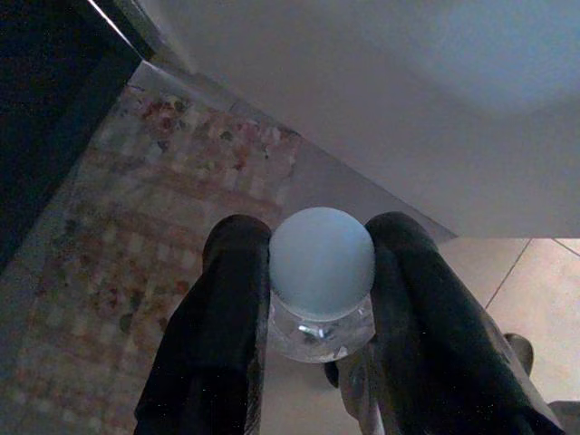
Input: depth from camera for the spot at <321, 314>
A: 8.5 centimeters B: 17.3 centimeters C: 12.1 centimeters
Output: A
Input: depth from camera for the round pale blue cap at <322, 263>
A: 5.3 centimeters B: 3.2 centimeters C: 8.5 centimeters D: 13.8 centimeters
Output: C
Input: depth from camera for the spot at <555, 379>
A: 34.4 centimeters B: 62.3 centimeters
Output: B
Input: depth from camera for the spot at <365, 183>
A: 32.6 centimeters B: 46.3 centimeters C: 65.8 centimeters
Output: C
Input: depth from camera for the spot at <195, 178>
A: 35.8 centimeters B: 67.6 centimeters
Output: B
